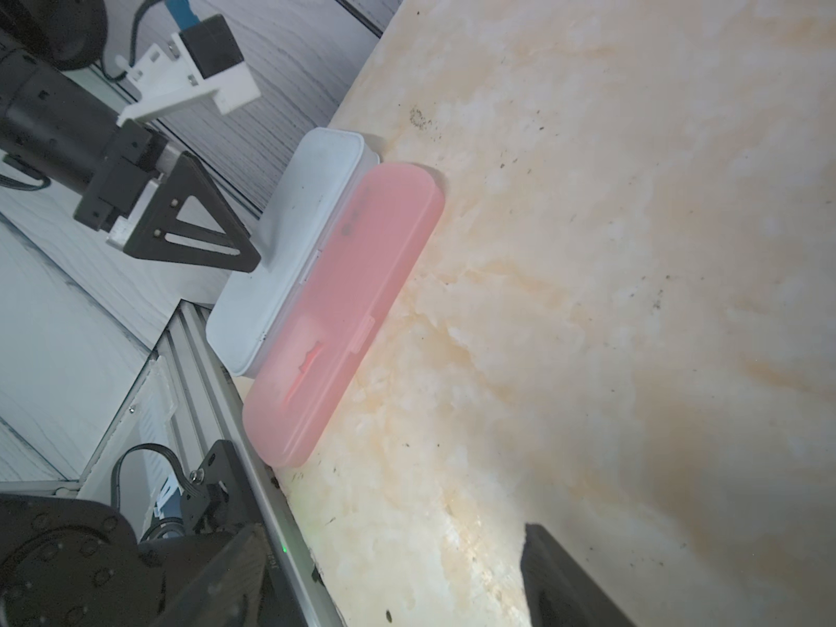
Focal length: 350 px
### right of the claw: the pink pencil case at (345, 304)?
no

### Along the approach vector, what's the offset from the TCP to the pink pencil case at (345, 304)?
That'd be 154 mm.

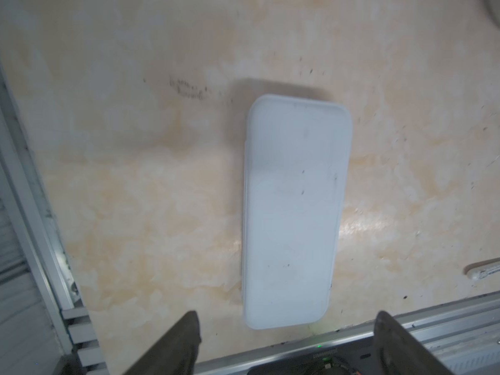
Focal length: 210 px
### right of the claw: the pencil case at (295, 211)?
yes

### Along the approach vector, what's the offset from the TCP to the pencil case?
That'd be 98 mm.

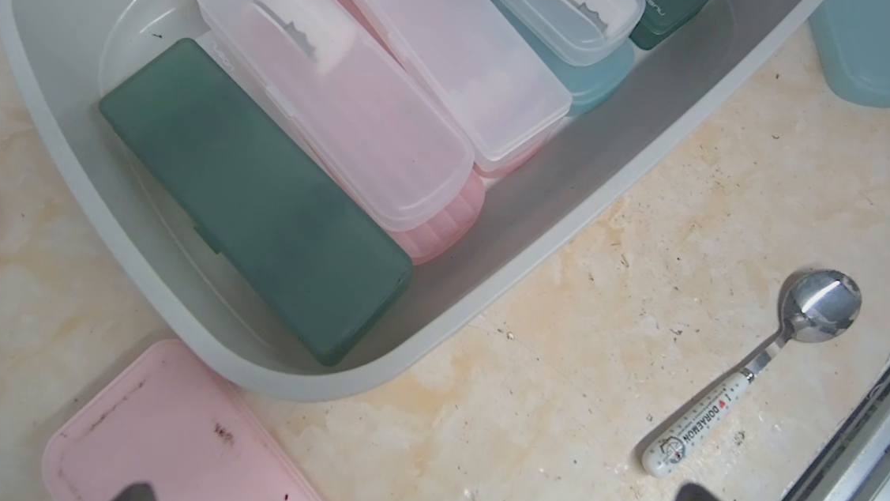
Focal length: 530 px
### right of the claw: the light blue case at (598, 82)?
yes

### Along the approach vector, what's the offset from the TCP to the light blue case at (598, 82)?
That'd be 290 mm.

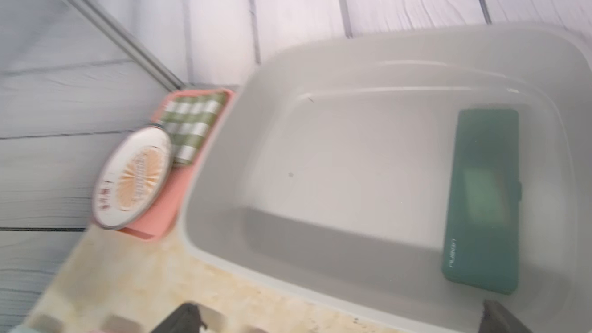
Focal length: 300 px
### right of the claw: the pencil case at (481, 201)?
yes

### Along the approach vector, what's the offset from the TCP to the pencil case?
That'd be 190 mm.

